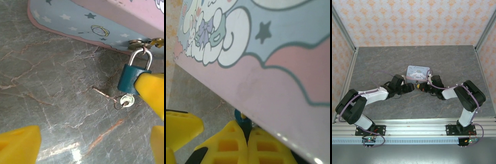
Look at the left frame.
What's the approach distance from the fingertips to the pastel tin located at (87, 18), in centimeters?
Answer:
3.1 cm
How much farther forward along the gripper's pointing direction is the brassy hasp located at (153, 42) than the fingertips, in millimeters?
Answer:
46 mm
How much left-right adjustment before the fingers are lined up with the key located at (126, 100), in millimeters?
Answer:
Right 30 mm
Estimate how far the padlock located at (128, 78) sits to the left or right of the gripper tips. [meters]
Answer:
Right 0.029 m
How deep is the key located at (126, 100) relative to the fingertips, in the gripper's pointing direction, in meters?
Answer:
0.054 m
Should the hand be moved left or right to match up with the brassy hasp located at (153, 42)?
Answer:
Right
